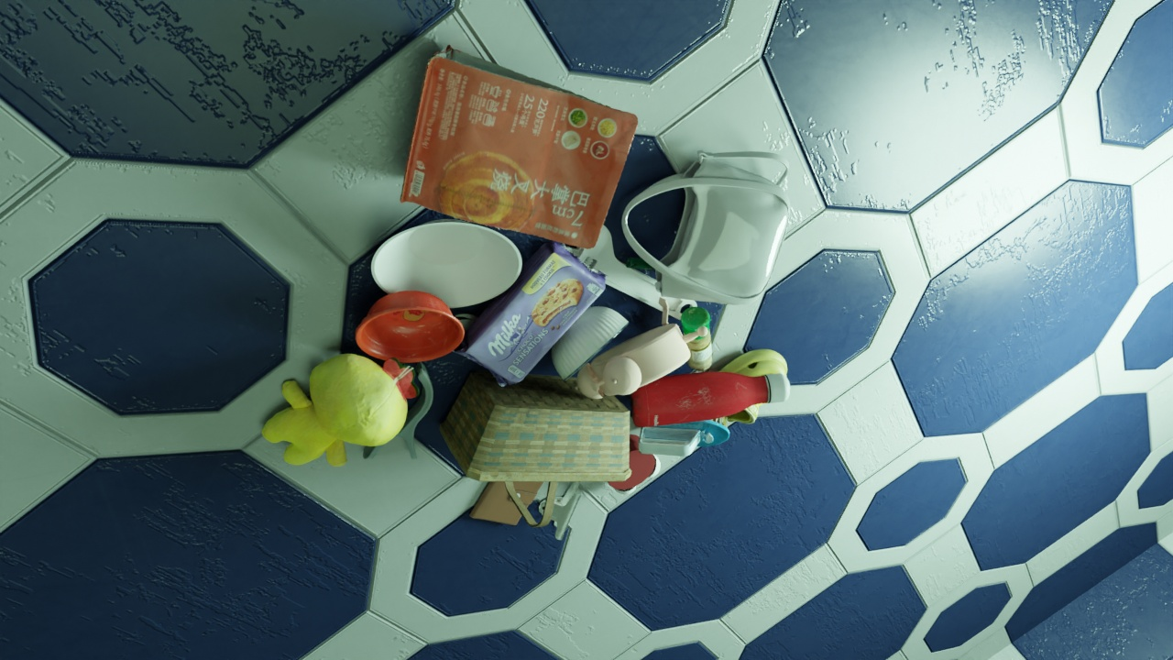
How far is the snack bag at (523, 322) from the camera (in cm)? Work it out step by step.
Edge pixels: (579, 260), (484, 368)
Real size across the line of sight ≈ 18.4 cm
Apparent size = sqrt((579 - 484)^2 + (368 - 260)^2) = 144 px
Focal length ≈ 840 px
Depth = focal length * real size / apparent size = 840 * 18.4 / 144 = 107.3 cm
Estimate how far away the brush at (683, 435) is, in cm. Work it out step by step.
Edge pixels: (637, 444), (730, 433)
Real size across the line of sight ≈ 14.3 cm
Apparent size = sqrt((730 - 637)^2 + (444 - 433)^2) = 94 px
Depth = focal length * real size / apparent size = 840 * 14.3 / 94 = 127.8 cm
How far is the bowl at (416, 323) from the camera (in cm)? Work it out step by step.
Edge pixels: (355, 330), (464, 330)
Real size across the line of sight ≈ 13.4 cm
Apparent size = 464 - 355 = 109 px
Depth = focal length * real size / apparent size = 840 * 13.4 / 109 = 103.3 cm
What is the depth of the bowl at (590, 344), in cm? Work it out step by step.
Edge pixels: (555, 370), (615, 310)
Real size across the line of sight ≈ 11.4 cm
Apparent size = sqrt((615 - 555)^2 + (370 - 310)^2) = 85 px
Depth = focal length * real size / apparent size = 840 * 11.4 / 85 = 112.7 cm
